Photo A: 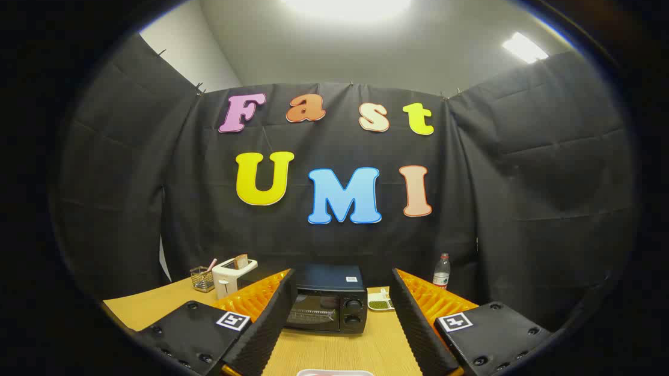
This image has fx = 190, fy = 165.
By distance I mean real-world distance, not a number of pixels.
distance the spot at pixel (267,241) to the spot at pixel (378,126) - 90.4 cm
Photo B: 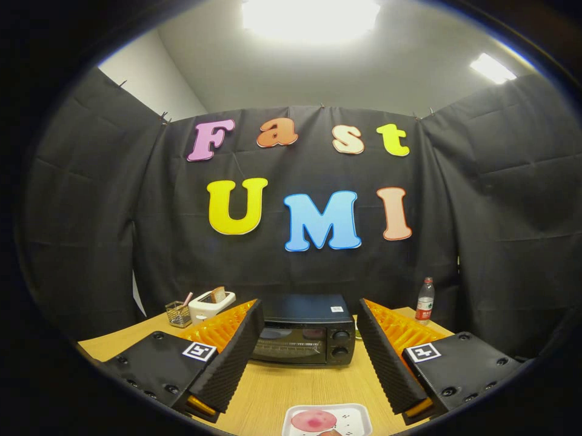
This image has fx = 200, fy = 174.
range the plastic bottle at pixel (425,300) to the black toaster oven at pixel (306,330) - 43.2 cm
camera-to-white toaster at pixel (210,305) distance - 53.0 cm
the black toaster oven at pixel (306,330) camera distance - 36.0 cm
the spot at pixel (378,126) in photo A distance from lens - 101.5 cm
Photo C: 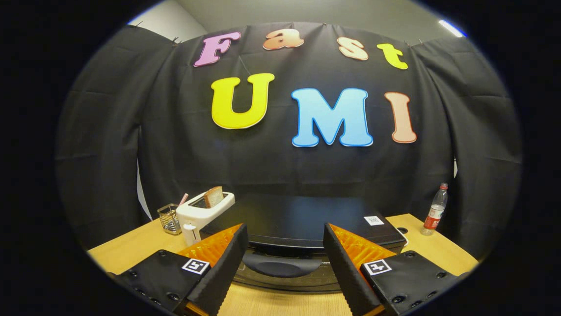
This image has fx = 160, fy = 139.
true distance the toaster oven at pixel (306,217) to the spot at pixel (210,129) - 61.2 cm
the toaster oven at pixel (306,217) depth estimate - 27.3 cm
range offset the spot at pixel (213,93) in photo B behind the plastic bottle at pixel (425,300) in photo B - 129.6 cm
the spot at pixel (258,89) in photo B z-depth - 174.5 cm
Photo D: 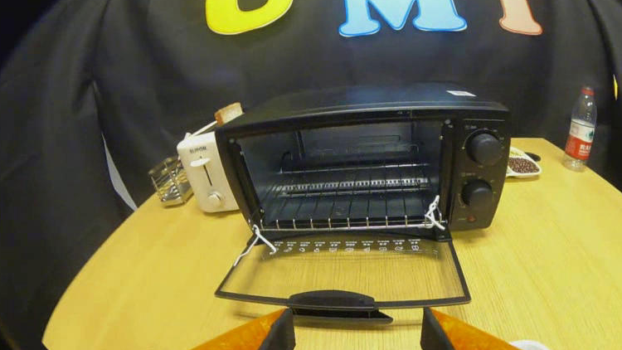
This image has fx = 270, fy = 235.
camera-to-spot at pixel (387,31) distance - 59.5 cm
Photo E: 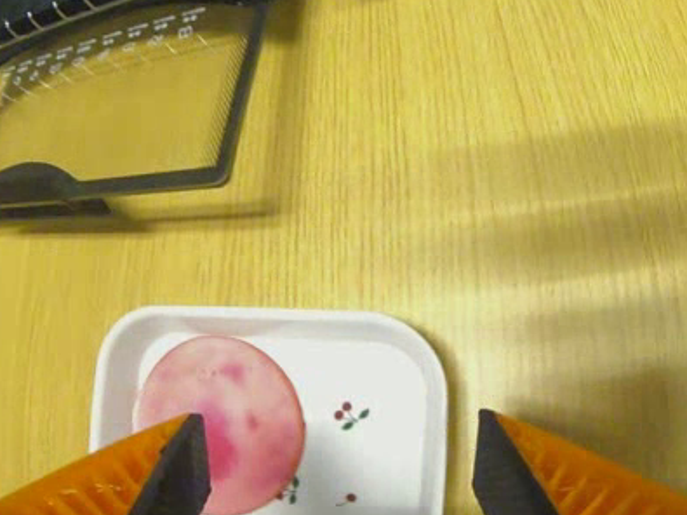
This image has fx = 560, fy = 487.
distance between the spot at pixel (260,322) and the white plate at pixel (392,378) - 5.3 cm
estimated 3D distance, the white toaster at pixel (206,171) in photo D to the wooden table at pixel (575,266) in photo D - 55.3 cm
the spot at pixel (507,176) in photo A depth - 60.3 cm
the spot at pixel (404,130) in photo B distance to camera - 94.4 cm
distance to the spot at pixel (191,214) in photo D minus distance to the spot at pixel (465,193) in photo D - 22.2 cm
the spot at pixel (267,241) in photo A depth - 86.3 cm
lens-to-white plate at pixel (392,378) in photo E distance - 18.9 cm
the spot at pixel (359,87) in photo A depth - 108.8 cm
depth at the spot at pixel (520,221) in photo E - 18.6 cm
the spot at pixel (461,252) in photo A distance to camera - 75.6 cm
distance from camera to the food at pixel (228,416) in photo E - 20.0 cm
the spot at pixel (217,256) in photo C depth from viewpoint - 7.8 cm
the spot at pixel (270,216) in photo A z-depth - 89.0 cm
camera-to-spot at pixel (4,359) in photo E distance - 26.6 cm
